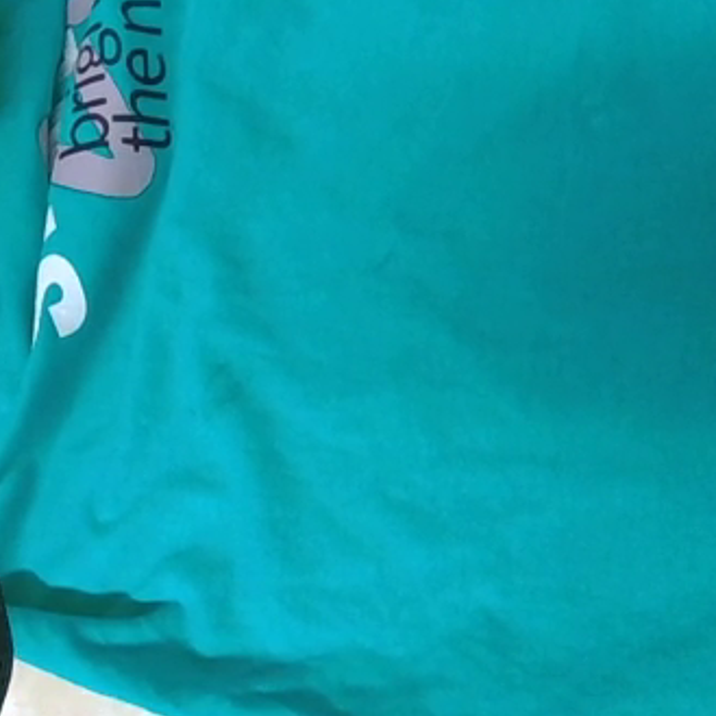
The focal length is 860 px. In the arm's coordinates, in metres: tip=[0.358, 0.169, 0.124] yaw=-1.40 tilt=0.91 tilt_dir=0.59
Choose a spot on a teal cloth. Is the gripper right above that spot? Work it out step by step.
Teal cloth: at (508, 186)
Where the gripper would land: (612, 612)
Gap right in the picture ≈ -0.015 m
Gap up in the picture ≈ 0.105 m
Picture right, in the arm's axes = (cos(yaw), sin(yaw)) = (cos(-1.40), sin(-1.40)) = (0.170, -0.985)
Picture up, in the arm's axes = (-sin(yaw), cos(yaw)) = (0.985, 0.170)
Move = gap right * picture right + gap up * picture up = -0.015 * (0.170, -0.985) + 0.105 * (0.985, 0.170) = (0.101, 0.033) m
Goal = tip + move = (0.358, 0.169) + (0.101, 0.033) = (0.459, 0.202) m
Distance to move = sqrt(0.101^2 + 0.033^2) = 0.106 m
Lined up (within 0.02 m)? 0.106 >= 0.02, so no
